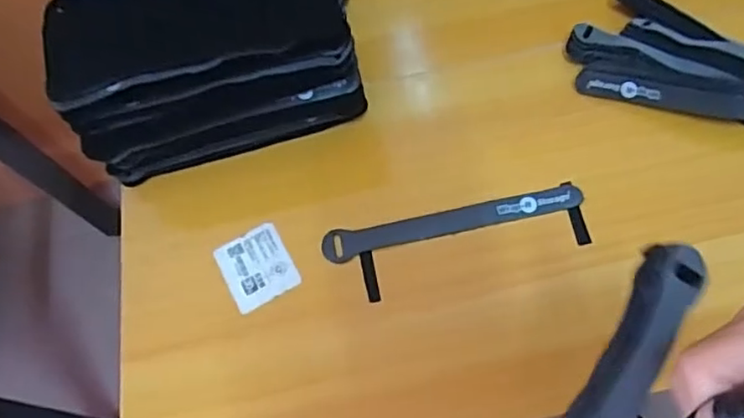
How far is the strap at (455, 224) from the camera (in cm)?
45.9
